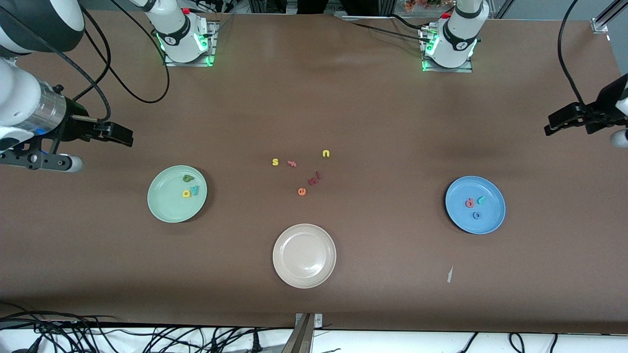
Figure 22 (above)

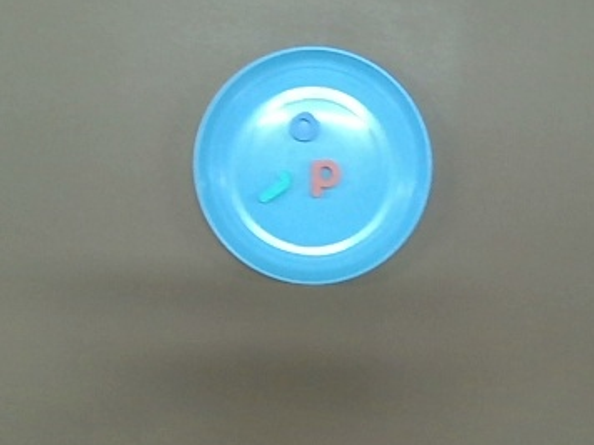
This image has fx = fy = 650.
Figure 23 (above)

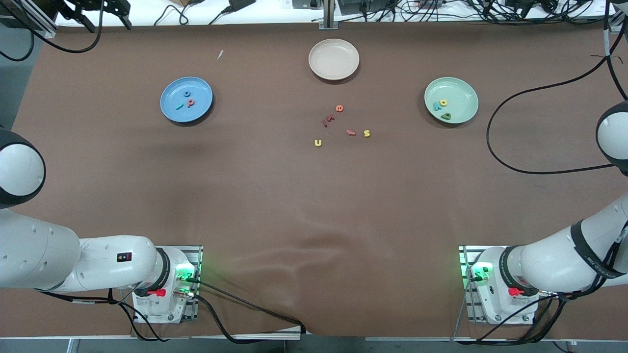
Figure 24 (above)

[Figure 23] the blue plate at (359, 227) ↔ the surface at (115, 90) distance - 9 in.
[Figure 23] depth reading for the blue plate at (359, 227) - 22 in.
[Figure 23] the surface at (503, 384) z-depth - 23 in.
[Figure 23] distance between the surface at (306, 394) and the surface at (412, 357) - 4 in.
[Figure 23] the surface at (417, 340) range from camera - 23 in.
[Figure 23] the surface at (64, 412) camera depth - 23 in.
